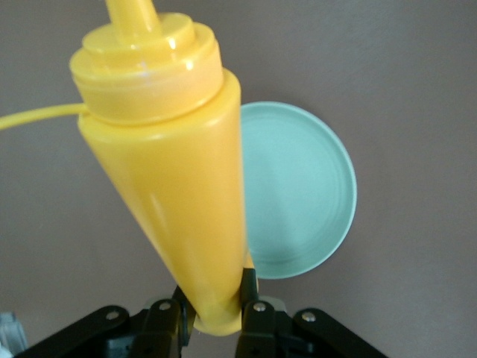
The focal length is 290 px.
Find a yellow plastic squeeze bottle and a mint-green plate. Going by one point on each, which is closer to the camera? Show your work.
Yellow plastic squeeze bottle: at (159, 126), depth ≈ 6.5 cm
Mint-green plate: at (300, 179), depth ≈ 33.1 cm
Depths: 6.5 < 33.1
Answer: yellow plastic squeeze bottle
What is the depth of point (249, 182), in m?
0.35
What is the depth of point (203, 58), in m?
0.07
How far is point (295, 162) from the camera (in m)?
0.33
